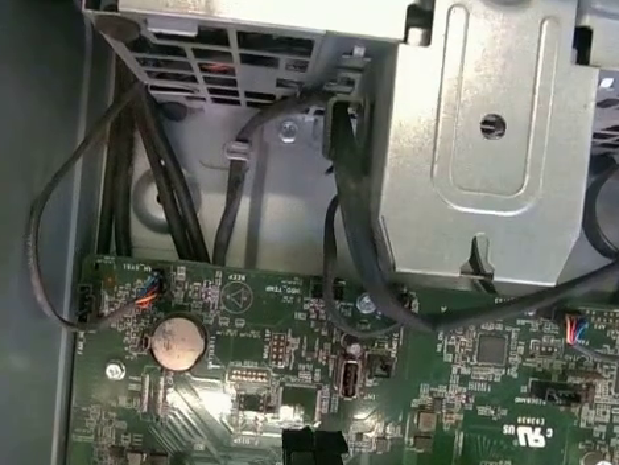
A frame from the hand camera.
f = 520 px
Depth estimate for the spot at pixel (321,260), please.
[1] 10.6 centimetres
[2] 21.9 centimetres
[2]

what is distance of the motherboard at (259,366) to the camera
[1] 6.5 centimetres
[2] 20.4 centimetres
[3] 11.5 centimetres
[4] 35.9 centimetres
[2]

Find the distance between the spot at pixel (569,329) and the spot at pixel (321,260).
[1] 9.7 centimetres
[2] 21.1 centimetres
[1]

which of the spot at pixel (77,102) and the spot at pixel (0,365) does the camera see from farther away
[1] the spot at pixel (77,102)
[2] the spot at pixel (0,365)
[1]

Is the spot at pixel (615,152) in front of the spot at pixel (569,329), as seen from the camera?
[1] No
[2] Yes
[1]

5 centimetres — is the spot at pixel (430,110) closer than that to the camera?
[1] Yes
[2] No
[2]

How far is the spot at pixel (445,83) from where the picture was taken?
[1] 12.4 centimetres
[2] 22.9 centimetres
[1]

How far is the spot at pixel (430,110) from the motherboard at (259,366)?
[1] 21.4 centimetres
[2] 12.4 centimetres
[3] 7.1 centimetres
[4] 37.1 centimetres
[2]

